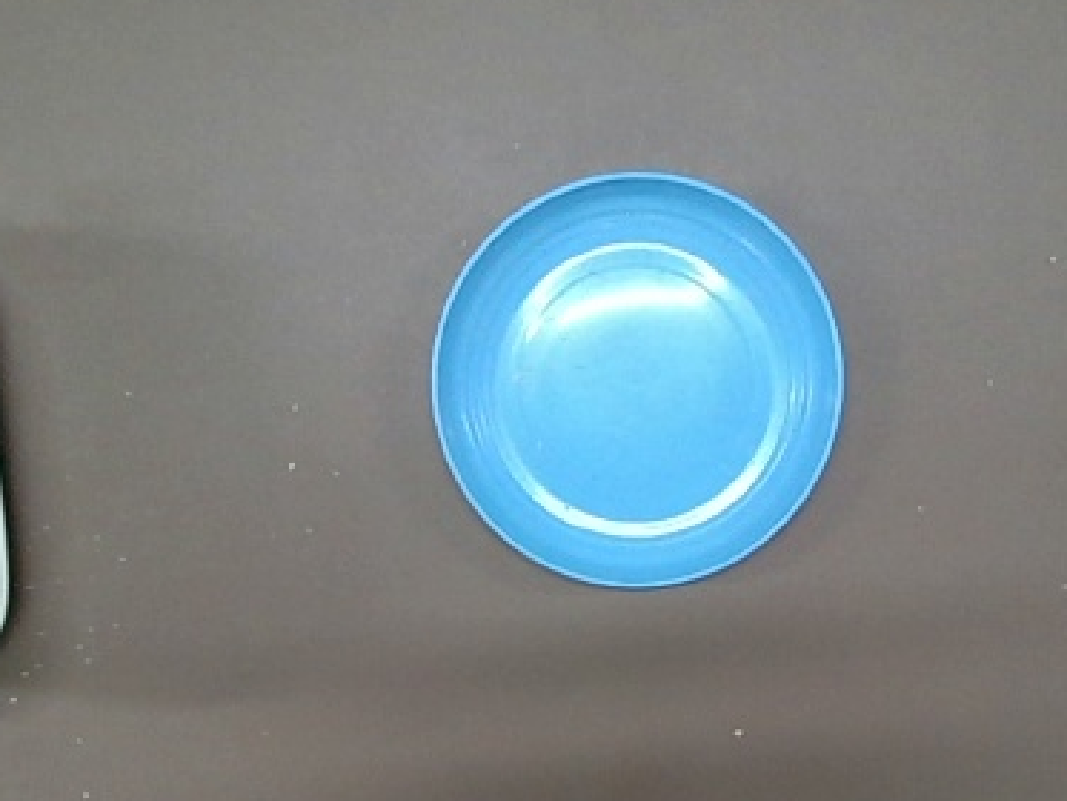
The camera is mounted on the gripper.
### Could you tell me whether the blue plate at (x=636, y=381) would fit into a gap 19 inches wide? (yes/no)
Yes

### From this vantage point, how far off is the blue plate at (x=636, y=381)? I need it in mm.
551 millimeters

